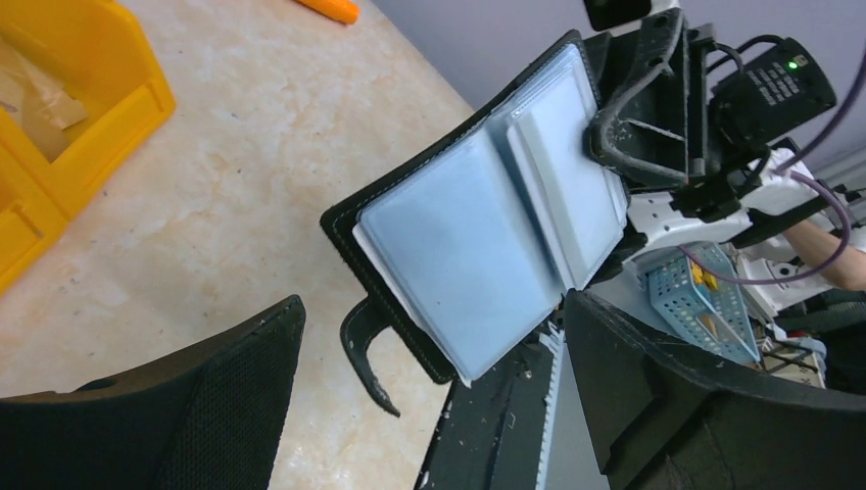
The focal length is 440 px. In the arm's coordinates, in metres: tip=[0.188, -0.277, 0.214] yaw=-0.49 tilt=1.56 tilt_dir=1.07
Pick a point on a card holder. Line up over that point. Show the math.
Card holder: pixel (362, 326)
Going straight down, the gripper lands at: (366, 353)
Error right in the picture ≈ -0.005 m
Error up in the picture ≈ 0.010 m
Picture right, in the arm's axes = (cos(yaw), sin(yaw)) = (cos(-0.49), sin(-0.49)) = (0.882, -0.471)
Picture up, in the arm's axes = (-sin(yaw), cos(yaw)) = (0.471, 0.882)
Move = error right × picture right + error up × picture up = -0.005 × (0.882, -0.471) + 0.010 × (0.471, 0.882) = (0.000, 0.011) m
Goal = tip + move = (0.188, -0.277) + (0.000, 0.011) = (0.188, -0.266) m
Length of the move = √(0.000² + 0.011²) = 0.011 m
Lined up before the move (within 0.02 m)? 0.011 < 0.02, so yes
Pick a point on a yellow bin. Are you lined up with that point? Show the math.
Yellow bin: pixel (80, 36)
Going straight down, the gripper lands at: (366, 353)
Error right in the picture ≈ -0.180 m
Error up in the picture ≈ 0.197 m
Picture right, in the arm's axes = (cos(yaw), sin(yaw)) = (cos(-0.49), sin(-0.49)) = (0.882, -0.471)
Picture up, in the arm's axes = (-sin(yaw), cos(yaw)) = (0.471, 0.882)
Move = error right × picture right + error up × picture up = -0.180 × (0.882, -0.471) + 0.197 × (0.471, 0.882) = (-0.066, 0.259) m
Goal = tip + move = (0.188, -0.277) + (-0.066, 0.259) = (0.122, -0.018) m
Length of the move = √((-0.066)² + 0.259²) = 0.267 m
Lined up (within 0.02 m)? 0.267 ≥ 0.02, so no
